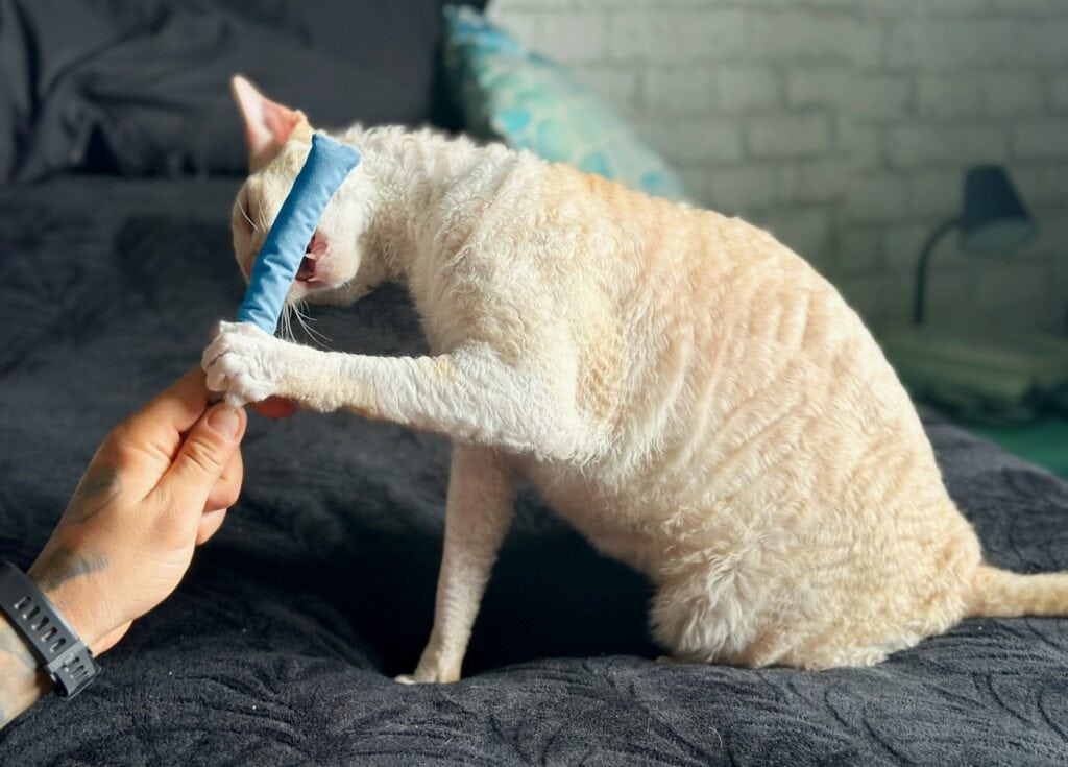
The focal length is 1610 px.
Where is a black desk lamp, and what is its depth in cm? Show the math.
Location: (979, 223)
Endpoints: (913, 321), (1012, 183)
Span in the image = √((1012 − 913)² + (321 − 183)²) = 170 px
True span ≈ 21.1 cm
Depth = focal length × true span ÷ span in the image = 1610 × 21.1 ÷ 170 = 199.8 cm
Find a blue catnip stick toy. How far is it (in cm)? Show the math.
Location: (295, 230)
Endpoints: (250, 321), (336, 142)
Span in the image = √((336 − 250)² + (321 − 142)²) = 199 px
True span ≈ 12.0 cm
Depth = focal length × true span ÷ span in the image = 1610 × 12.0 ÷ 199 = 97.1 cm
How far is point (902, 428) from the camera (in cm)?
103.7
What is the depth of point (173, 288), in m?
1.513
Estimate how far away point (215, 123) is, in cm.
165.2
